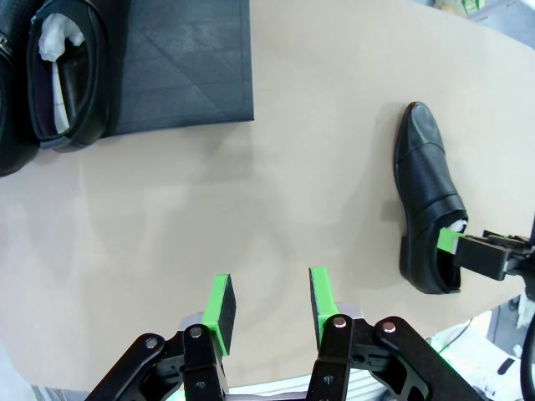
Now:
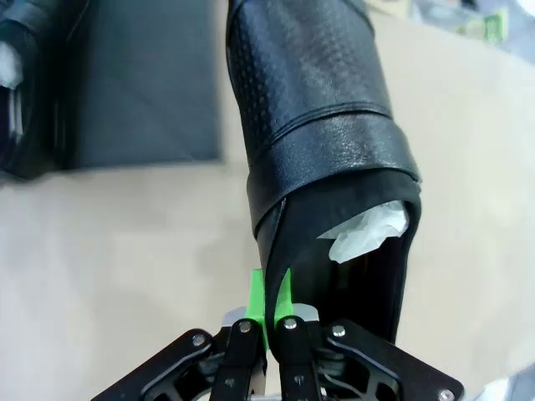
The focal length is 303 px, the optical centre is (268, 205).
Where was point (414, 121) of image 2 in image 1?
[402, 83]
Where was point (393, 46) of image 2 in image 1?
[383, 19]
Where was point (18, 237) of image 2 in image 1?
[46, 208]
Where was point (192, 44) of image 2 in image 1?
[224, 21]
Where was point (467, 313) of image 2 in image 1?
hidden
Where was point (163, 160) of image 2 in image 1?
[201, 121]
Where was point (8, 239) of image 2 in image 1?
[34, 211]
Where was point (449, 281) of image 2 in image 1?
hidden
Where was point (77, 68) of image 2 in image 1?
[114, 42]
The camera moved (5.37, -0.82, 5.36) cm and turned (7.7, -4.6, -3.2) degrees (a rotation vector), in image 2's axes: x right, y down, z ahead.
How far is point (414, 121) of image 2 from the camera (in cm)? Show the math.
Same point in image 1: (402, 83)
Lens distortion: too large to triangulate
Depth ≈ 34.8 cm
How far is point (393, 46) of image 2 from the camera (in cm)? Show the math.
Same point in image 1: (383, 19)
Lens distortion: too large to triangulate
Depth ≈ 34.3 cm
